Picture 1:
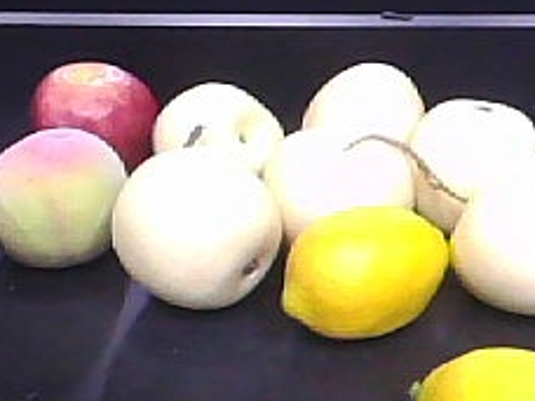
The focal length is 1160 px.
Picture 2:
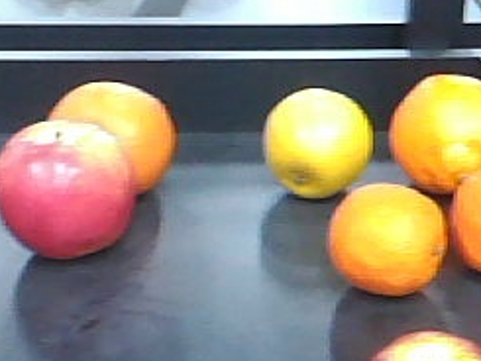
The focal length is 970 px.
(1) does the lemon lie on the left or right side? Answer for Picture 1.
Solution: right
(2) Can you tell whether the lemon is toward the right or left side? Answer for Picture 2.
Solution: right
